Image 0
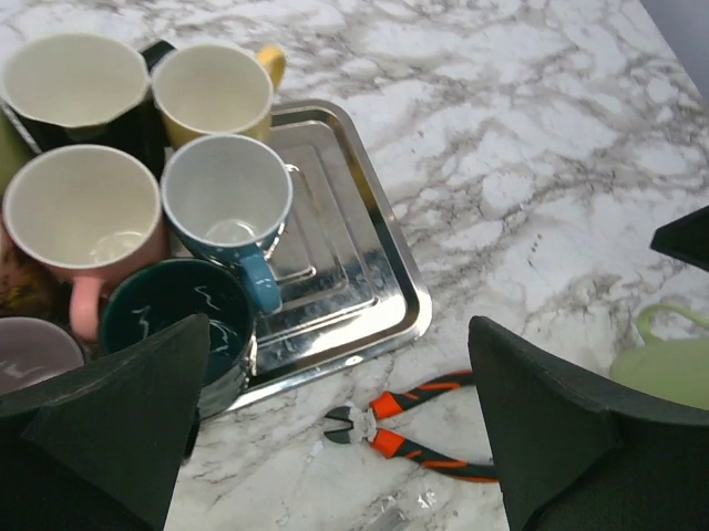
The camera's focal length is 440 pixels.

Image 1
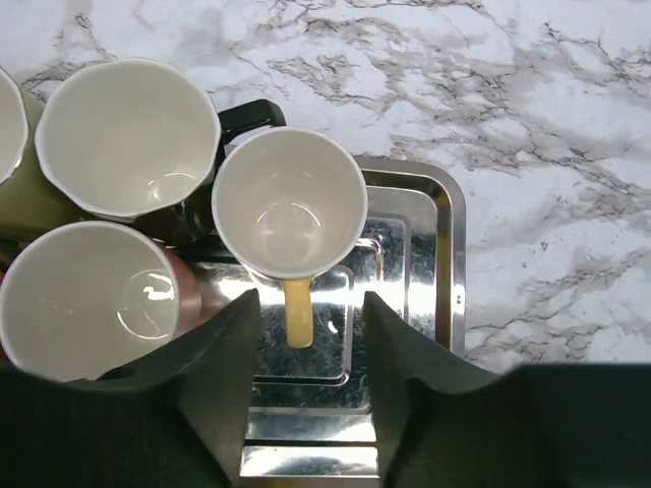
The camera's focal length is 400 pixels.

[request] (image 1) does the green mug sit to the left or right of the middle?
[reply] Left.
